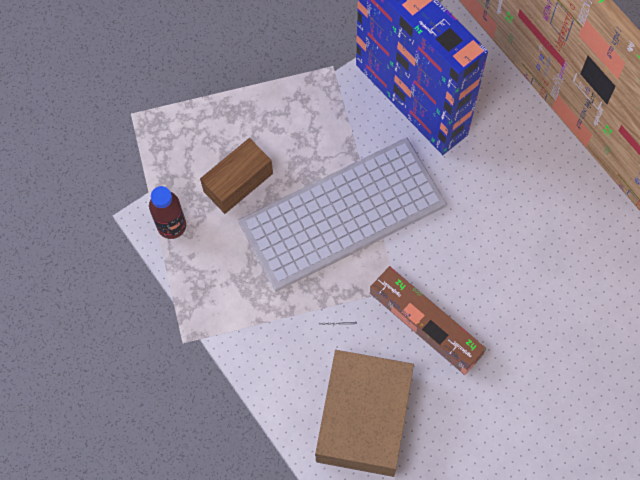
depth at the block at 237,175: 193 centimetres.
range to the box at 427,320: 187 centimetres.
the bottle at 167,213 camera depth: 187 centimetres.
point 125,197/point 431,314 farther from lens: Point 125,197.
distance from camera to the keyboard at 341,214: 195 centimetres.
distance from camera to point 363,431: 178 centimetres.
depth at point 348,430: 178 centimetres.
